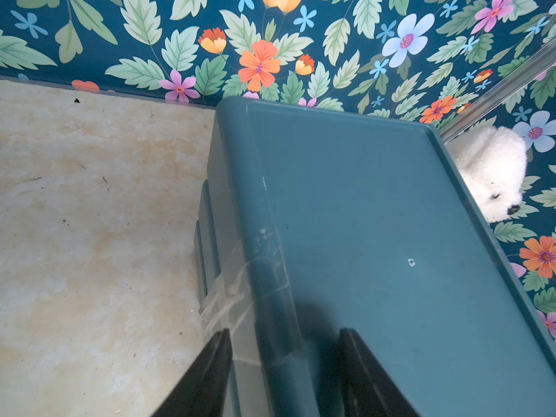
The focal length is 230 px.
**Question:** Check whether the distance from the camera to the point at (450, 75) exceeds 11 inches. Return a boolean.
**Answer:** true

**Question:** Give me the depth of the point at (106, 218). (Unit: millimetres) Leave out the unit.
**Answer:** 285

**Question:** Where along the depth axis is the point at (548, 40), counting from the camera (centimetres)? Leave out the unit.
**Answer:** 47.1

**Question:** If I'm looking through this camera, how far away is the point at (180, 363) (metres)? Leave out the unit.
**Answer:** 0.252

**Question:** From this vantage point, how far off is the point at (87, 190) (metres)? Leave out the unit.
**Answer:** 0.291

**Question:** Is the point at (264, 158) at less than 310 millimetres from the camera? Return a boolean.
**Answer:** true

